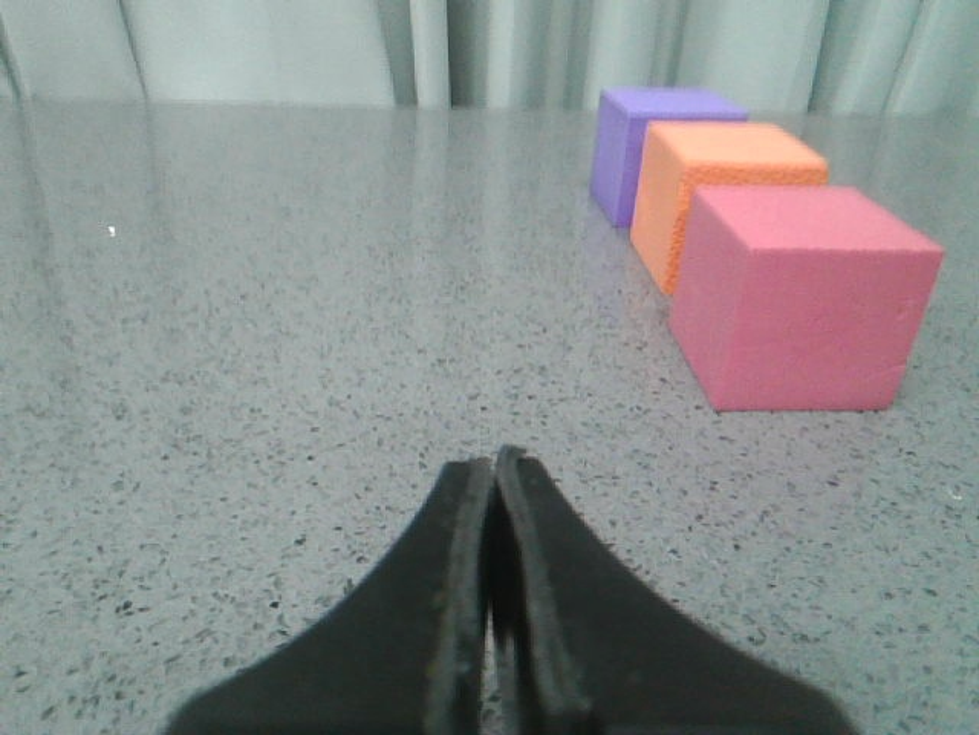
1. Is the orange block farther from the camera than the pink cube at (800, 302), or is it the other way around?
the orange block
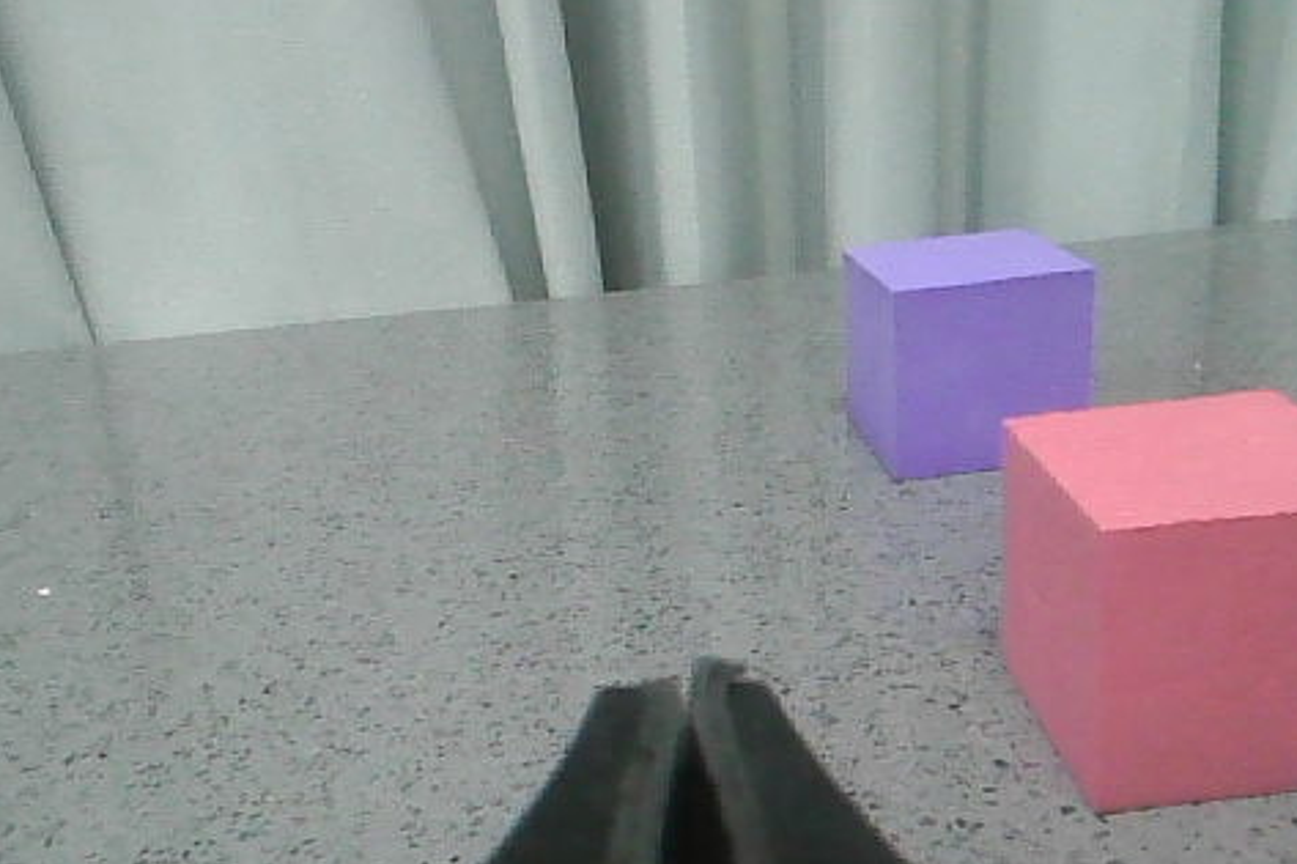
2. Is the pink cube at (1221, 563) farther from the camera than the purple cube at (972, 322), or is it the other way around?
the purple cube
